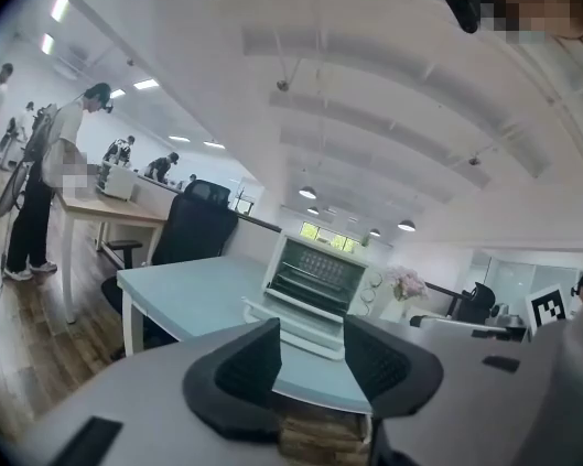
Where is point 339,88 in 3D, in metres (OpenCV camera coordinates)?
(0.760, -2.465, 2.215)

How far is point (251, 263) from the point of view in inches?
39.23

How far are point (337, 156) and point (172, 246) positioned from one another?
414.7 centimetres

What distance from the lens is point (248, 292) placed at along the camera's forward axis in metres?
0.601

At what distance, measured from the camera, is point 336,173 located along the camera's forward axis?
14.912 feet

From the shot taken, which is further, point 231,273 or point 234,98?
point 234,98

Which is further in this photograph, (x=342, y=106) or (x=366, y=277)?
(x=342, y=106)

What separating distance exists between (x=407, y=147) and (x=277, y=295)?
12.567ft

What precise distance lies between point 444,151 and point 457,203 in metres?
1.585

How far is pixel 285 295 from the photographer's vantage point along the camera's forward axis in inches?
24.10

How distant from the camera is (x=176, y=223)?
1.072m

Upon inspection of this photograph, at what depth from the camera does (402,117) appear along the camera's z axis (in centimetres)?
220.7

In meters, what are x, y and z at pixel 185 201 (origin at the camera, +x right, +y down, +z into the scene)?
(-0.761, -0.227, 1.096)

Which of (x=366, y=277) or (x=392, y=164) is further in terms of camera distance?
(x=392, y=164)

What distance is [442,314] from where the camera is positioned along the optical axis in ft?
2.864

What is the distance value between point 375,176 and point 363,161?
57.4 cm

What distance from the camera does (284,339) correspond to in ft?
1.230

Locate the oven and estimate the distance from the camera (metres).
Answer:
(319, 273), 0.825 metres
